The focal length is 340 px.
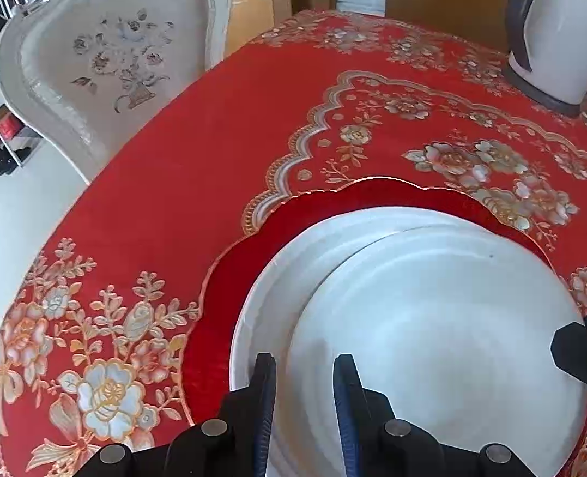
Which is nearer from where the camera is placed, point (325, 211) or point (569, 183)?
point (325, 211)

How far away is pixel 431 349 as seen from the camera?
5.34 inches

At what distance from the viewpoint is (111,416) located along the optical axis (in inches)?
6.16

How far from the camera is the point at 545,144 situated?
0.292 m

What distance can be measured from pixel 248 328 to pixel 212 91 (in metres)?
0.318

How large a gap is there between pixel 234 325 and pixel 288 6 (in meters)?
1.010

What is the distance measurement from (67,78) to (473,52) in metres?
0.700

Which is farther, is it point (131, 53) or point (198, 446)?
point (131, 53)

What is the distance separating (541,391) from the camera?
10.4 centimetres

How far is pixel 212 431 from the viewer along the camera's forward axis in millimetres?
70

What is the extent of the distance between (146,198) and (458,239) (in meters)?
0.230

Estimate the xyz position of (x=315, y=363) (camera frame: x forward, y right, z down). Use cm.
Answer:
(12.6, 0.9, 4.9)

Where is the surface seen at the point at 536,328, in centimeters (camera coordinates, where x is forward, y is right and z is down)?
(11.9, 11.0, 3.6)

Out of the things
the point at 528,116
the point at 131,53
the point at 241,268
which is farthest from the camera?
the point at 131,53

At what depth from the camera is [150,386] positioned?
0.551ft

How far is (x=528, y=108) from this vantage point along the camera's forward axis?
33.8 centimetres

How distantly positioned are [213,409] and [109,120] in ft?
2.130

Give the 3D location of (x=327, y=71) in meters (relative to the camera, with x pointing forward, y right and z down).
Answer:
(0.368, 0.038, -0.201)

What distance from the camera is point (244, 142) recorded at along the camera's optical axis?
0.948 ft

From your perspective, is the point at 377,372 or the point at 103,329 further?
the point at 103,329

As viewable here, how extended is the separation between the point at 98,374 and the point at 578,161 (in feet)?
1.626

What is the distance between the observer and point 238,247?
162 mm

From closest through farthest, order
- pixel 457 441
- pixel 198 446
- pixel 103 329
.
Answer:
pixel 198 446 < pixel 457 441 < pixel 103 329
